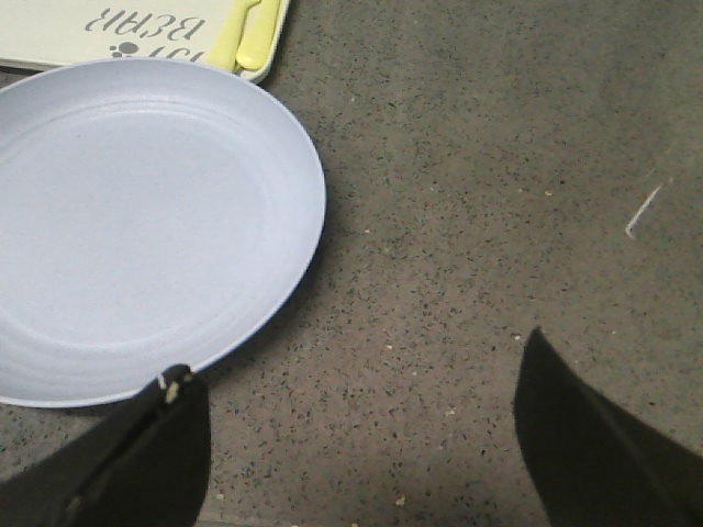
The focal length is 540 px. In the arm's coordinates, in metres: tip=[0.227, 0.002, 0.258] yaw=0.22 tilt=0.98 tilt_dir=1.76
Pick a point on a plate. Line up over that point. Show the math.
Plate: at (162, 186)
Where the gripper would land: (349, 522)
Error right in the picture ≈ -0.112 m
Error up in the picture ≈ 0.184 m
Picture right, in the arm's axes = (cos(yaw), sin(yaw)) = (cos(0.22), sin(0.22)) = (0.976, 0.218)
Picture up, in the arm's axes = (-sin(yaw), cos(yaw)) = (-0.218, 0.976)
Move = error right · picture right + error up · picture up = -0.112 · (0.976, 0.218) + 0.184 · (-0.218, 0.976) = (-0.149, 0.155) m
New position = tip + move = (0.227, 0.002) + (-0.149, 0.155) = (0.078, 0.157) m
Distance to move = √((-0.149)² + 0.155²) = 0.215 m
Lined up before moving (within 0.02 m)? 0.215 ≥ 0.02, so no
